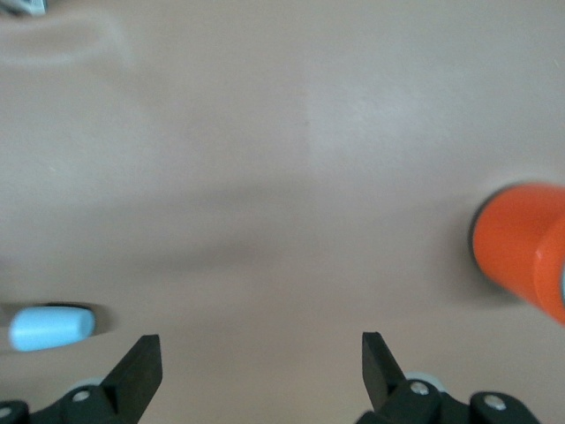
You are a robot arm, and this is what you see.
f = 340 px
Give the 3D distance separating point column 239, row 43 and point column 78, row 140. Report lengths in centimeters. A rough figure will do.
The distance is about 33 centimeters.
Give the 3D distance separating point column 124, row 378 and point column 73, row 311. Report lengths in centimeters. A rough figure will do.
The distance is about 61 centimeters.
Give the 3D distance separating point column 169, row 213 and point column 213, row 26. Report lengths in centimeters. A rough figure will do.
The distance is about 32 centimeters.
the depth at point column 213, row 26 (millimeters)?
The camera is 542 millimeters from point column 213, row 26.
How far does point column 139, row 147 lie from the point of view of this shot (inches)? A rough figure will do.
About 23 inches from the camera.
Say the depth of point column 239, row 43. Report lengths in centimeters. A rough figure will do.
I'd estimate 54 centimeters.
